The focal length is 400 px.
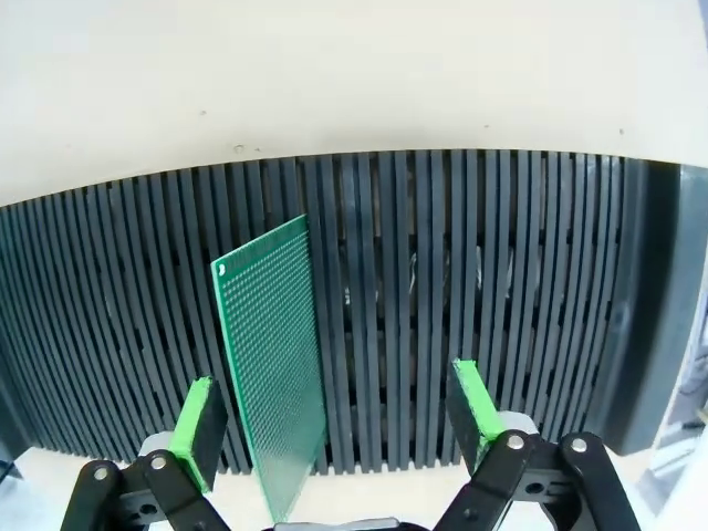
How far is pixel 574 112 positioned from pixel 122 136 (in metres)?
0.24

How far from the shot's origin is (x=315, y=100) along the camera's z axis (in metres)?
0.18

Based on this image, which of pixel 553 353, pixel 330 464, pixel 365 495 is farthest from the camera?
pixel 365 495

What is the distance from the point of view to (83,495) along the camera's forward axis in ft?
0.23

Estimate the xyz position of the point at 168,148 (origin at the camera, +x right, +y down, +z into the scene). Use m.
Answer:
(-0.095, -0.063, 0.182)

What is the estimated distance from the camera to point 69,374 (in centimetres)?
20.1

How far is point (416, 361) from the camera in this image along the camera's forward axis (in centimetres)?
20.0

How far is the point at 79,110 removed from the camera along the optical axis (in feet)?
0.56

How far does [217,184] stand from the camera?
0.546 ft

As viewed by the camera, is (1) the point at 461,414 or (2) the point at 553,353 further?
(2) the point at 553,353

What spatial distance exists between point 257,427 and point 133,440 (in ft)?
0.48

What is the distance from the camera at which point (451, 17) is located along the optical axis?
0.17 metres

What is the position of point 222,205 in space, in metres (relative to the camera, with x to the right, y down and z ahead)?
(-0.059, -0.030, 0.169)

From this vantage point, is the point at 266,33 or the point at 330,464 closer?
the point at 266,33

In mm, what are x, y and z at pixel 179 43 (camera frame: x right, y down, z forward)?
(-89, -116, 165)

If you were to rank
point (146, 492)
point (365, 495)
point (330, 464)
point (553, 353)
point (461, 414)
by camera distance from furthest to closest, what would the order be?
point (365, 495) > point (330, 464) > point (553, 353) > point (461, 414) > point (146, 492)

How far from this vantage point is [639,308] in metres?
0.18

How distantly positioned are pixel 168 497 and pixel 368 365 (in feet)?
0.43

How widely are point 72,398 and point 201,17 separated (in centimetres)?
23.7

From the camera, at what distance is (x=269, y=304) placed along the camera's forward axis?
140 millimetres

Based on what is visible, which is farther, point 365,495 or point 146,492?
point 365,495

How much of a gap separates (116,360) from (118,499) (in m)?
0.14

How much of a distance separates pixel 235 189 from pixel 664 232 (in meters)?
0.21
